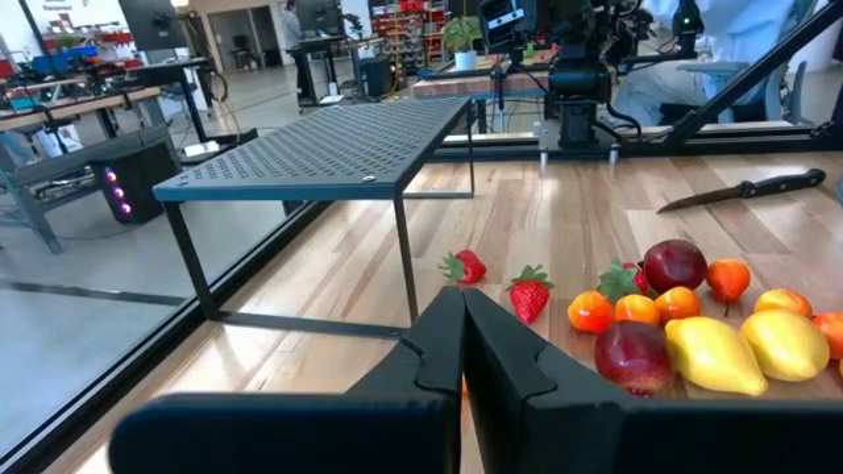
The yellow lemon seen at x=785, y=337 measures 4.4cm across.
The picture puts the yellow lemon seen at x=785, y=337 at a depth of 26.9cm.
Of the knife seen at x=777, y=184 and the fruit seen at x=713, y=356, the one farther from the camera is the knife.
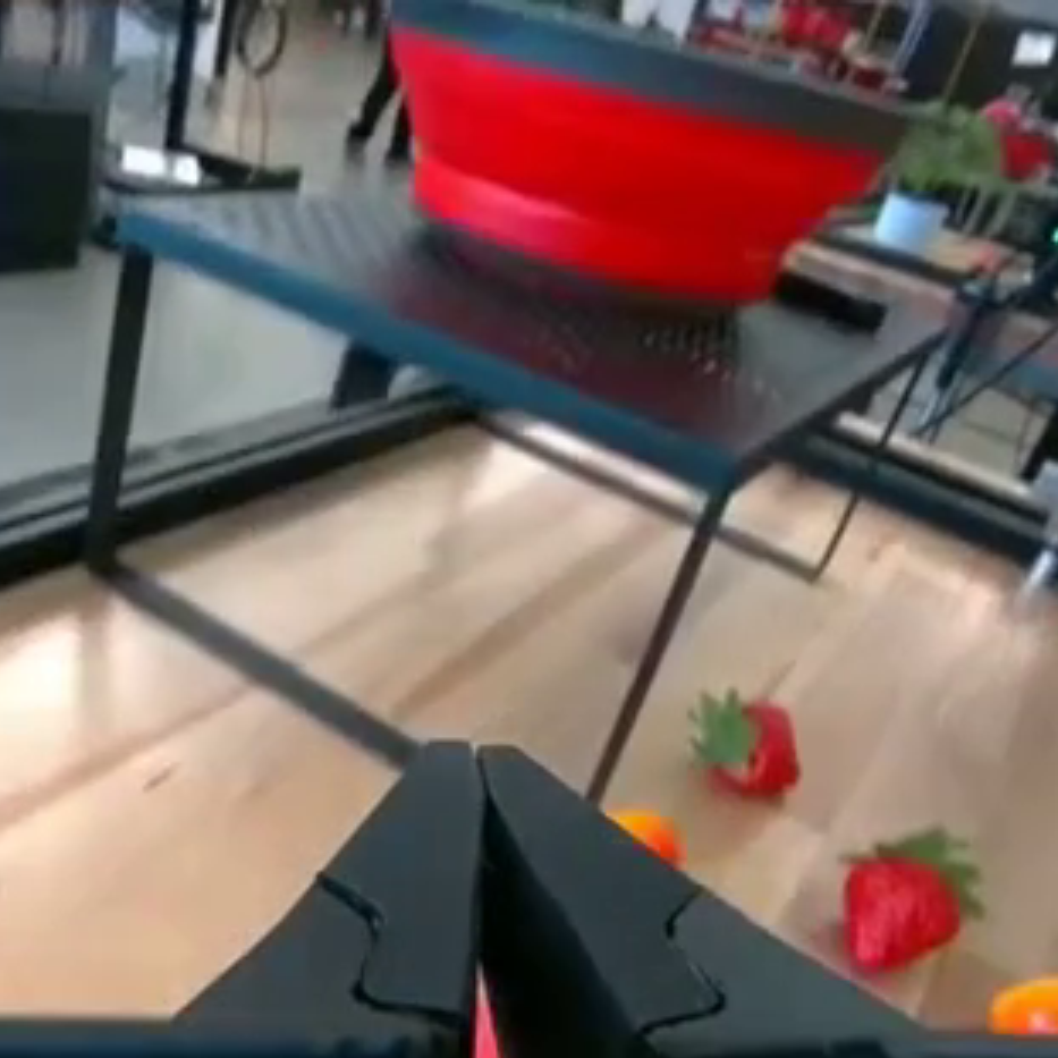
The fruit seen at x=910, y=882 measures 4.4cm across.
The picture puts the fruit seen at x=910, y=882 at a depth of 33.3cm.
